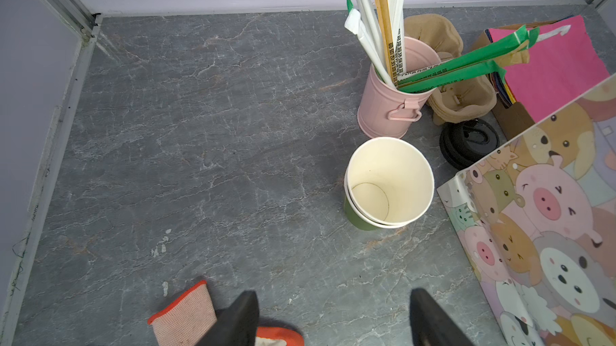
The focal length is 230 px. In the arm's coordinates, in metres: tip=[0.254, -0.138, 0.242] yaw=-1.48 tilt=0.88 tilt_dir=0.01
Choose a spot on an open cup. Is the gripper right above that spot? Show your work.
Open cup: at (390, 182)
Spot straight below the gripper: (313, 287)
Gap right in the picture ≈ 0.100 m
Gap up in the picture ≈ 0.121 m
Picture right, in the arm's axes = (cos(yaw), sin(yaw)) = (cos(-1.48), sin(-1.48)) = (0.091, -0.996)
Picture up, in the arm's axes = (-sin(yaw), cos(yaw)) = (0.996, 0.091)
Move = gap right · picture right + gap up · picture up = 0.100 · (0.091, -0.996) + 0.121 · (0.996, 0.091) = (0.130, -0.089) m
New position = tip + move = (0.254, -0.138) + (0.130, -0.089) = (0.384, -0.227) m
Length of the move = √(0.130² + (-0.089)²) = 0.158 m
Lined up (within 0.02 m)? 0.158 ≥ 0.02, so no
